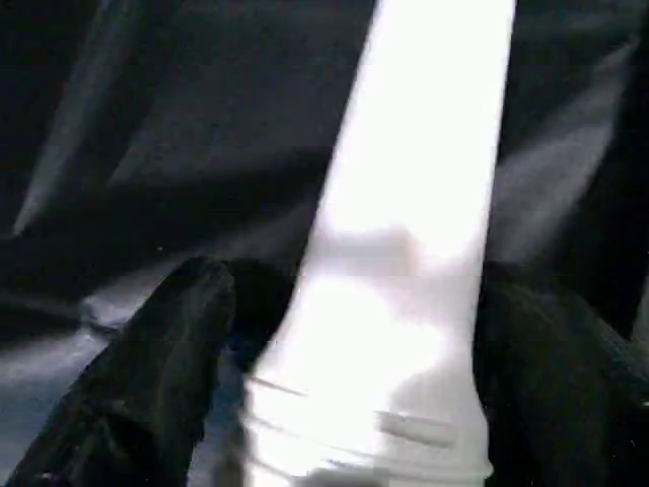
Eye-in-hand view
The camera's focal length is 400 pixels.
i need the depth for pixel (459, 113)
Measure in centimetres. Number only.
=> 9.4
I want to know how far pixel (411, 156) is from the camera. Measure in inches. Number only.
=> 3.5
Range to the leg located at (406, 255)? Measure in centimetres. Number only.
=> 8.1
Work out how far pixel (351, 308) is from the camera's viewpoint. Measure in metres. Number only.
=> 0.078
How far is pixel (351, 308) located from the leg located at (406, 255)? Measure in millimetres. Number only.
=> 16
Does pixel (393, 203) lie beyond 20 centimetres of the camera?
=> no
